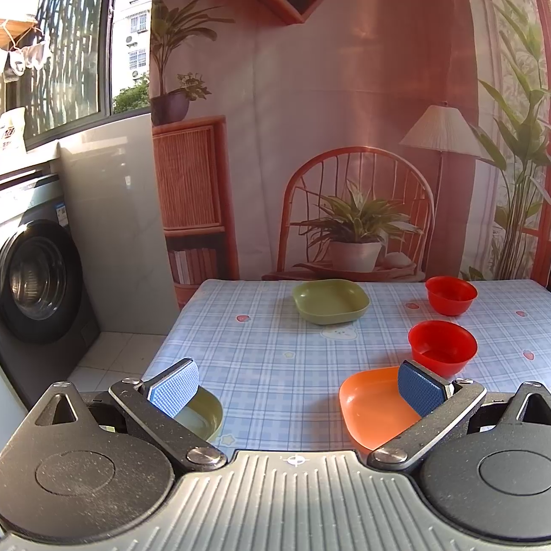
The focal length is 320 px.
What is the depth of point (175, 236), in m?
0.811
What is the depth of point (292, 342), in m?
0.546
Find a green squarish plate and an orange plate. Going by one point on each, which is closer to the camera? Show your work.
Green squarish plate: at (324, 301), depth ≈ 66.3 cm
Orange plate: at (374, 410), depth ≈ 39.4 cm
Depths: 39.4 < 66.3
Closer to the camera: orange plate
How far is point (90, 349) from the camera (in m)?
1.288
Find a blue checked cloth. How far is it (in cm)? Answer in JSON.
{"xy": [275, 370], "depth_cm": 48.1}
